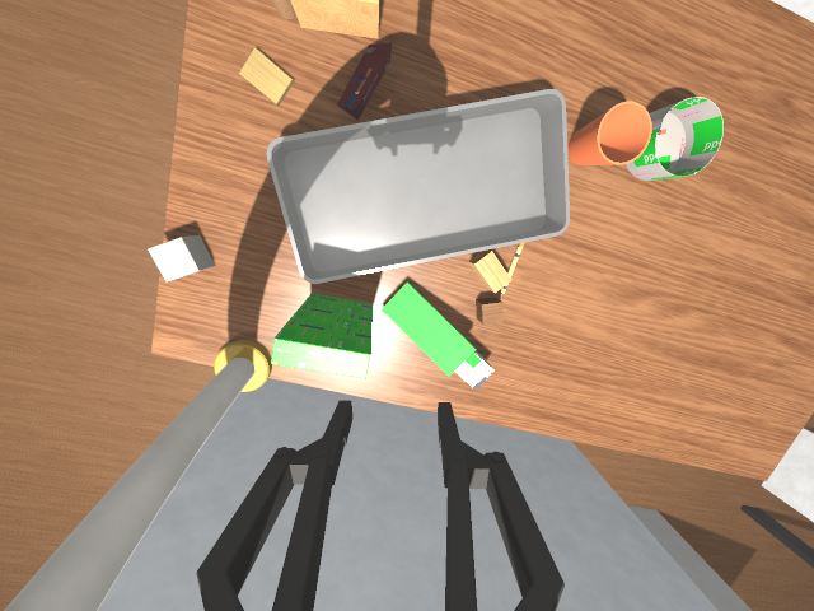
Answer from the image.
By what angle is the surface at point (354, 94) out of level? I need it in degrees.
55

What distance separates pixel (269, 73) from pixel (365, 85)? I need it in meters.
0.14

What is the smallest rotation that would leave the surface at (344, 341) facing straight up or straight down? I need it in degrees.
90

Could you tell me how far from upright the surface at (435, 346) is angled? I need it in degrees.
71

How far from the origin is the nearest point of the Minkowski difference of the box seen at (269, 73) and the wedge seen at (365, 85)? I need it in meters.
0.06

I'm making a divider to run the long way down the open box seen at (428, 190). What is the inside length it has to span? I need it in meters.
0.40

